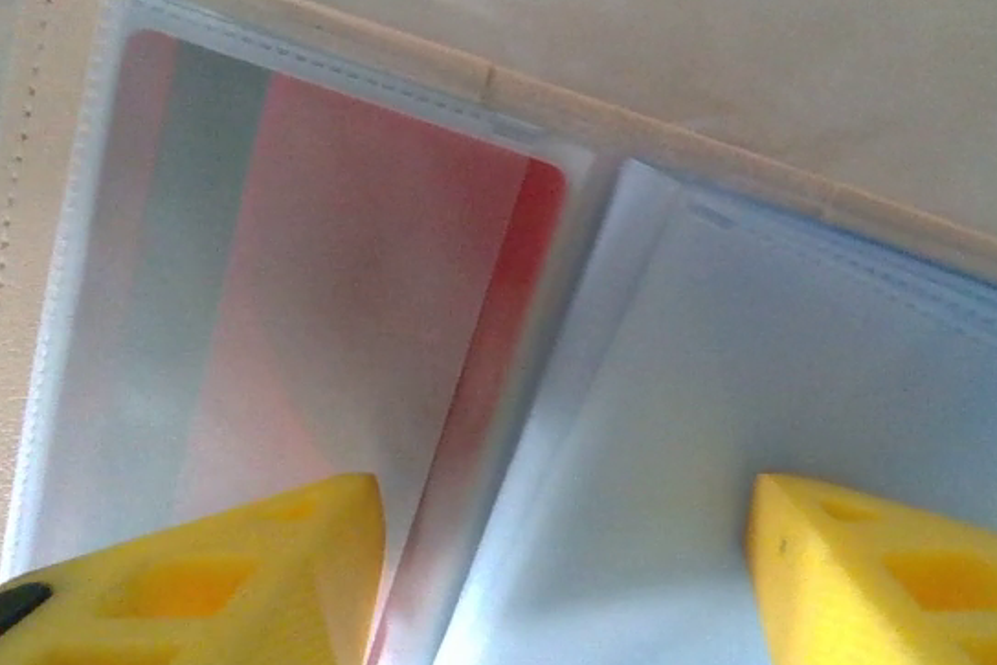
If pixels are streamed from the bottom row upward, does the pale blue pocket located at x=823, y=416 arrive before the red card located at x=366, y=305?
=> Yes
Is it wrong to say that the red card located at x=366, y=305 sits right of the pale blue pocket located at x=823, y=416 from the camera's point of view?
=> Yes
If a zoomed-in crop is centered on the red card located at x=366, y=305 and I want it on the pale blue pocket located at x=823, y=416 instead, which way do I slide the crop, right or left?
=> Right
